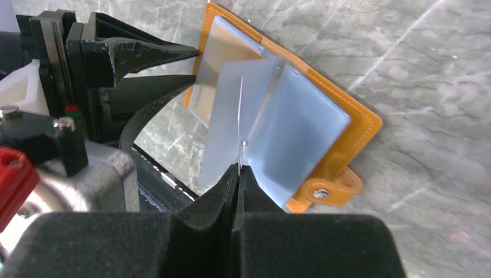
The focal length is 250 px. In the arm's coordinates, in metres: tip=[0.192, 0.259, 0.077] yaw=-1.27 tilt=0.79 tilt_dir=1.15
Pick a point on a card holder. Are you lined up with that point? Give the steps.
Card holder: at (331, 185)
Going straight down, the gripper lands at: (294, 137)
Offset right in the picture ~ 0.043 m
Offset up in the picture ~ -0.013 m
Picture right, in the arm's axes = (cos(yaw), sin(yaw)) = (cos(-1.27), sin(-1.27)) = (0.296, -0.955)
Picture up, in the arm's axes = (-sin(yaw), cos(yaw)) = (0.955, 0.296)
Move = offset right * picture right + offset up * picture up = 0.043 * (0.296, -0.955) + (-0.013) * (0.955, 0.296) = (0.000, -0.045) m
New position = tip + move = (0.192, 0.259) + (0.000, -0.045) = (0.192, 0.214) m
Distance to move = sqrt(0.000**2 + (-0.045)**2) = 0.045 m
Lined up (within 0.02 m)? 0.045 >= 0.02, so no
